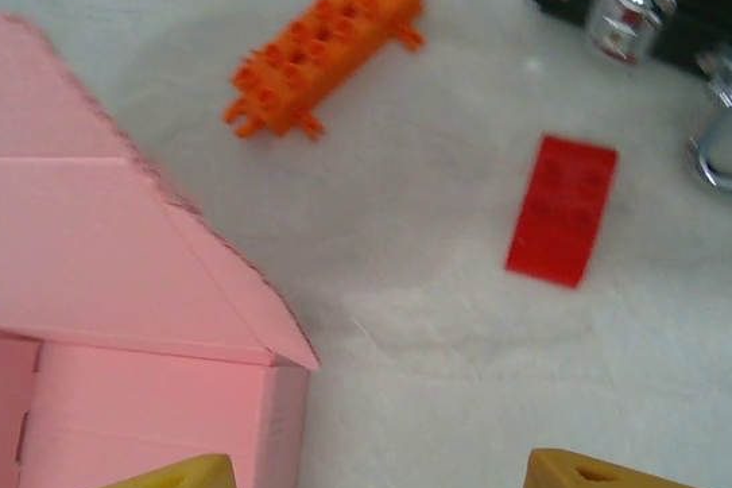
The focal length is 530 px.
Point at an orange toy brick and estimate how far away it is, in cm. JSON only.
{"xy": [374, 0], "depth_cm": 24.2}
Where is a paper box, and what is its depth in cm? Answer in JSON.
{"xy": [116, 270], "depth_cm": 16.9}
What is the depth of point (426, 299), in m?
0.237
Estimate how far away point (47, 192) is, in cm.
13.5
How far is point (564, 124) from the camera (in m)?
0.236
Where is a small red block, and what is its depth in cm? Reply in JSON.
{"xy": [572, 175], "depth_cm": 21.2}
